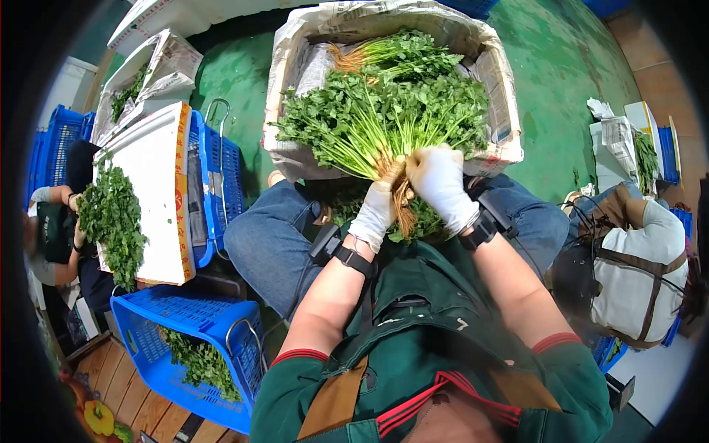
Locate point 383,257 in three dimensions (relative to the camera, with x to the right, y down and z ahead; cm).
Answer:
(3.2, 6.4, 51.3)

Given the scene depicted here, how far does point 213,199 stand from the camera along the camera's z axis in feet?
1.512

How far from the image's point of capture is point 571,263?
1.540 ft

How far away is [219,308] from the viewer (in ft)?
1.792

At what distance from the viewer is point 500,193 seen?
0.528m

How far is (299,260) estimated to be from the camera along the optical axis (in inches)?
14.20

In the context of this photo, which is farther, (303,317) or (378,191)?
(378,191)

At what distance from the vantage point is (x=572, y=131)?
2.239 feet

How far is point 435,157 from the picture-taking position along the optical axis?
295 millimetres

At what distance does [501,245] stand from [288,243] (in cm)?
32.7

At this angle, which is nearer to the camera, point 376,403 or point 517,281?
point 376,403

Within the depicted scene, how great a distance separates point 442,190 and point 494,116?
0.412 m

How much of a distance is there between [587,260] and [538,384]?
1.803ft

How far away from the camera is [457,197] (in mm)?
294

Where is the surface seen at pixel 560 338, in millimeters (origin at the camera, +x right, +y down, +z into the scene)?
(210, 120, 160)

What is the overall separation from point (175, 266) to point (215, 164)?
30.7cm

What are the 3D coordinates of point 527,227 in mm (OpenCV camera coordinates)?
(330, -3, 391)

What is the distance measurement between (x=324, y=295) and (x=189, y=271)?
0.379m

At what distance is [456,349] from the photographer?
0.649ft

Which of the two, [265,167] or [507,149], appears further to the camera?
[265,167]

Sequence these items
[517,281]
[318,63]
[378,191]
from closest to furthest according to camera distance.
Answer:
[517,281] < [378,191] < [318,63]

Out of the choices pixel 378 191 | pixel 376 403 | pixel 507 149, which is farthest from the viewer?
pixel 507 149

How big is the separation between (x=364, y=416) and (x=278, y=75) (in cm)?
59.9
